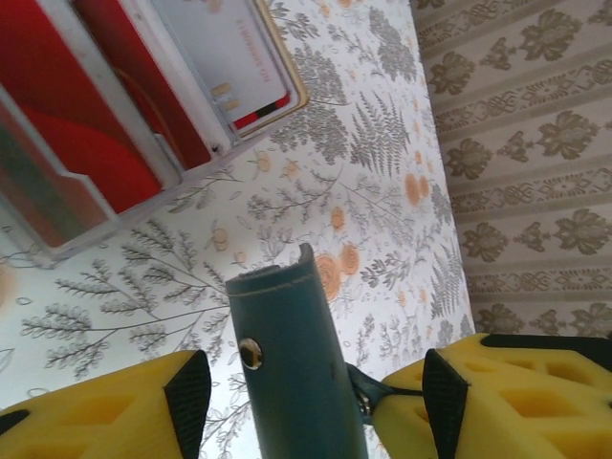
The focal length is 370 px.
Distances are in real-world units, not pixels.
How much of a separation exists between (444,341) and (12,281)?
461mm

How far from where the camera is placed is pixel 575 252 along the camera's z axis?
539 millimetres

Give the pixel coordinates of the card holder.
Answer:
[292,354]

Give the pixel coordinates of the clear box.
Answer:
(143, 206)

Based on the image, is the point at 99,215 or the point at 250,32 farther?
the point at 250,32

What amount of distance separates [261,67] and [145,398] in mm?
142

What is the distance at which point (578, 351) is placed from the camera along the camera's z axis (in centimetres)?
10.7

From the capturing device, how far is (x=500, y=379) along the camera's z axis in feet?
0.23

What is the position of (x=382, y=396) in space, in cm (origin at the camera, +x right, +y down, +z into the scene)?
(2.2, 4.9, 11.0)

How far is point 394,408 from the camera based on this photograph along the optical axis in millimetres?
105

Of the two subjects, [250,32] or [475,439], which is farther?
[250,32]

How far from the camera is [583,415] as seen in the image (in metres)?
0.06

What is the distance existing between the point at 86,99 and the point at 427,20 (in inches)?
24.72

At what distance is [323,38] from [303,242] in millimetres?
201

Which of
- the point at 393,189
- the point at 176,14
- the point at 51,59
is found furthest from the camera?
the point at 393,189

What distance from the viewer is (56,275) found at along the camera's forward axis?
0.519 feet

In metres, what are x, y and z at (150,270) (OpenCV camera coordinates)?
(-0.082, 0.021, 0.191)

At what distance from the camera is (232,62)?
0.16m

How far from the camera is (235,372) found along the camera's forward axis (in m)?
0.22
